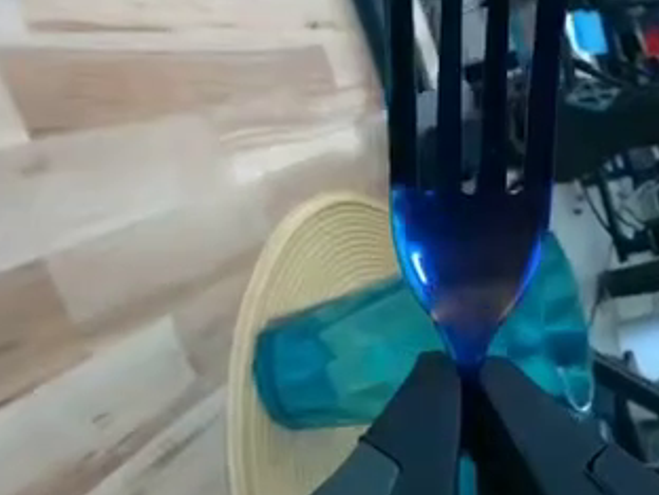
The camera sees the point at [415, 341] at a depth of 32 cm.
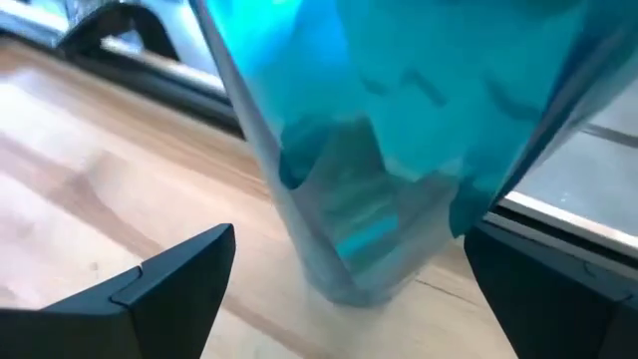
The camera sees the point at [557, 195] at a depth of 20 cm.
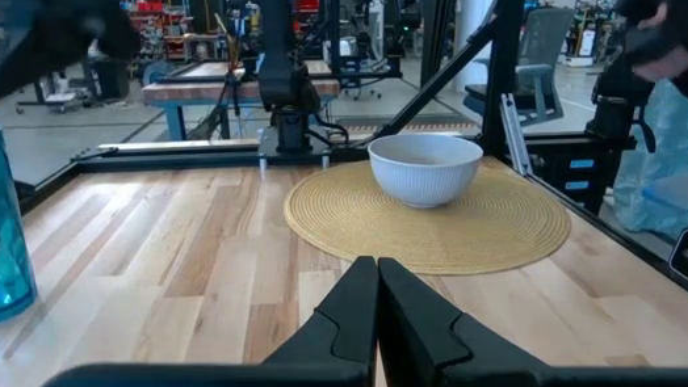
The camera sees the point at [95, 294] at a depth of 41 cm.
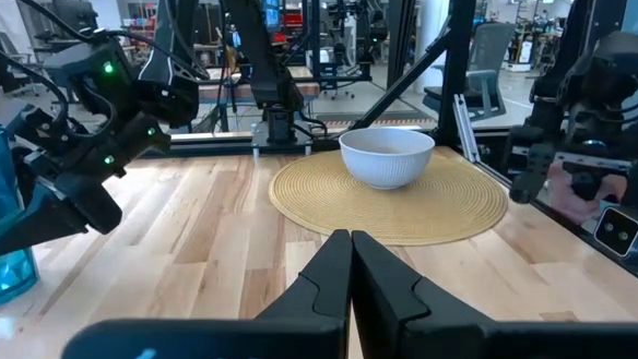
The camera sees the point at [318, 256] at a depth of 8 cm.
